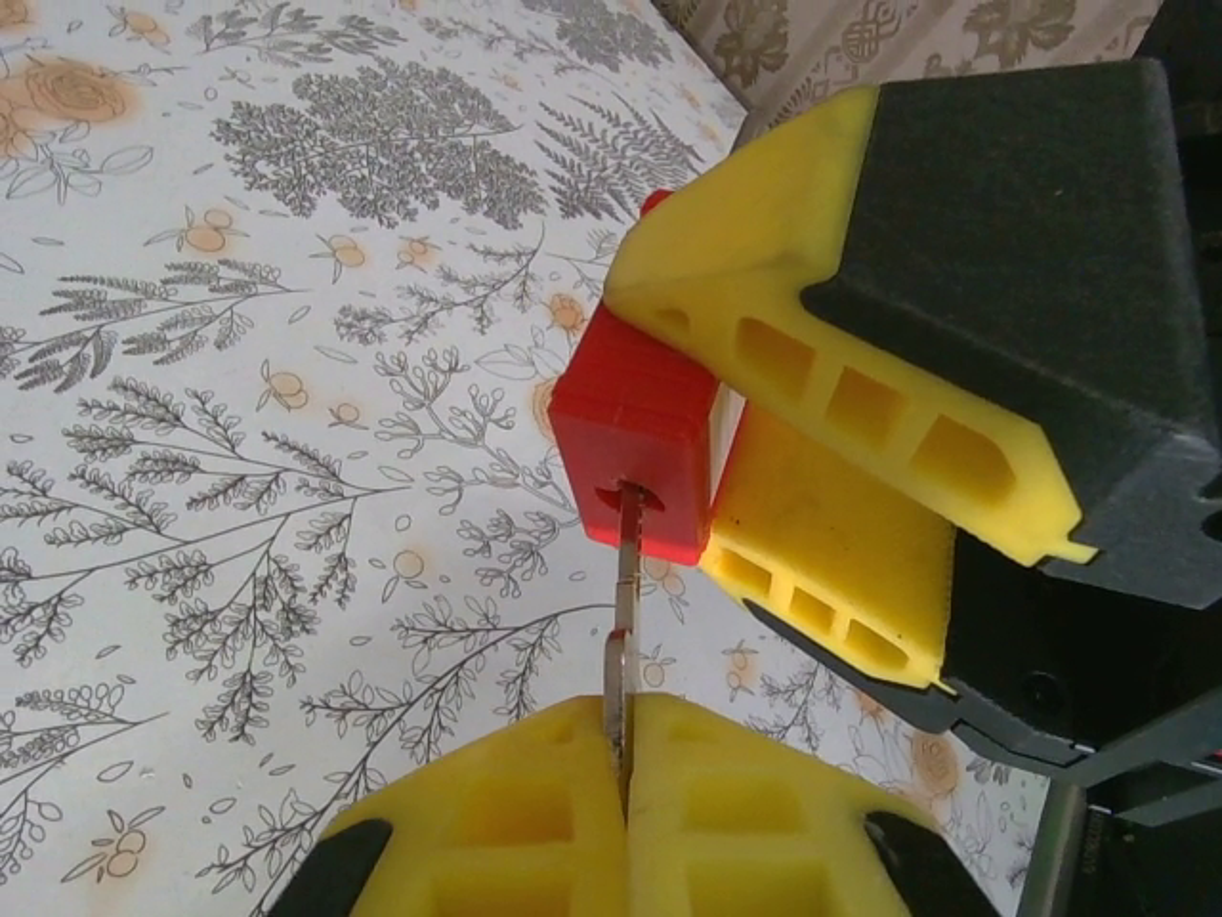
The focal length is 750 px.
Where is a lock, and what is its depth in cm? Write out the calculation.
Location: (642, 436)
Edge pixels: (553, 428), (709, 439)
Apparent span = √((709 - 553)² + (439 - 428)²) = 156 px
Physical span ≈ 2.1 cm
Distance = focal length · physical span / apparent span = 750 · 2.1 / 156 = 10.1 cm
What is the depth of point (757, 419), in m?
0.133
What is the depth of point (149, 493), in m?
0.195
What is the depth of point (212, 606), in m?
0.189
